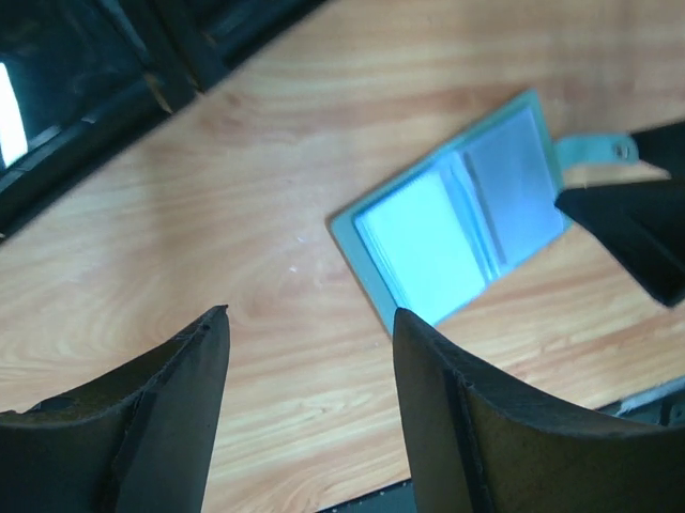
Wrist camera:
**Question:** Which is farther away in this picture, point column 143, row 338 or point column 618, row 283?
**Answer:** point column 618, row 283

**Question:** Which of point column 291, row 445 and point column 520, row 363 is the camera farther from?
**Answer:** point column 520, row 363

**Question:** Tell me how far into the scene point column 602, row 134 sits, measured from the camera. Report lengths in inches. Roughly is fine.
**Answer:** around 13 inches

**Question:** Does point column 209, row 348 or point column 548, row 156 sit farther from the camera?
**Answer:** point column 548, row 156

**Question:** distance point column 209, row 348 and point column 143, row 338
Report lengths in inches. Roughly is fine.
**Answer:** around 6 inches

